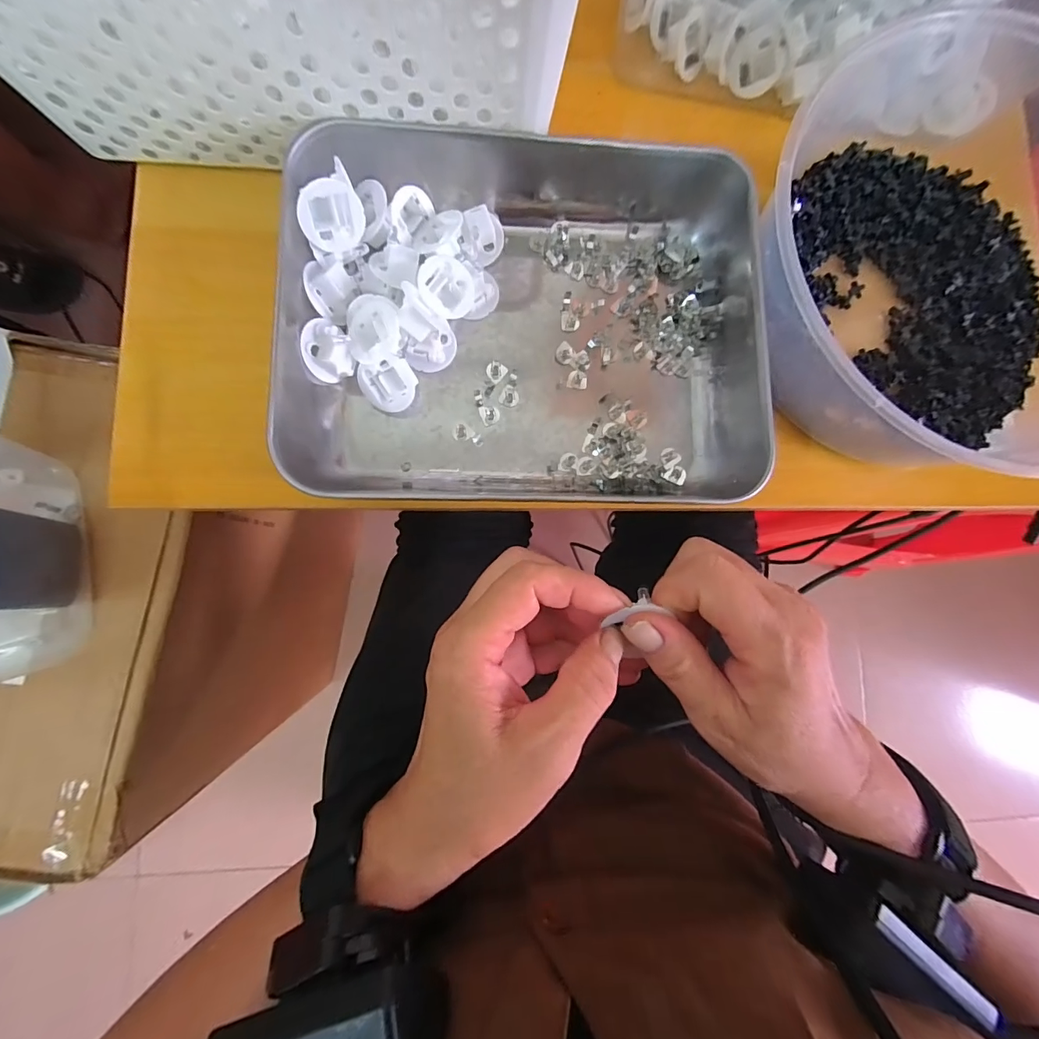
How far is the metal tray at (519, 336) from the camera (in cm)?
25.1
